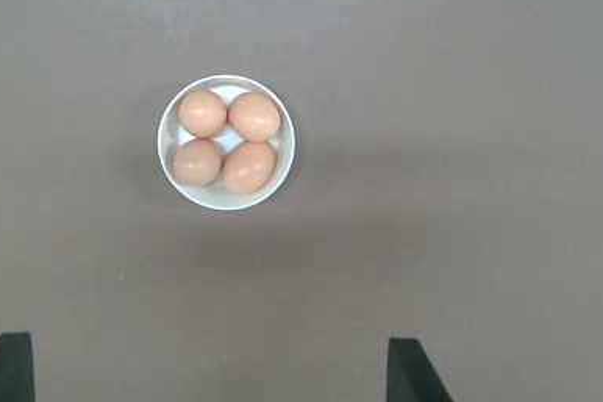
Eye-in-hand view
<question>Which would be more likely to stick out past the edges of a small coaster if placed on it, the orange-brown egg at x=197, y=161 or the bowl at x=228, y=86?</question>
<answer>the bowl</answer>
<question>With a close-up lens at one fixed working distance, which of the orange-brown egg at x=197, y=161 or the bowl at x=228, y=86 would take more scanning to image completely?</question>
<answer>the bowl</answer>
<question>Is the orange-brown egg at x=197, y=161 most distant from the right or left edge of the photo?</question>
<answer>right</answer>
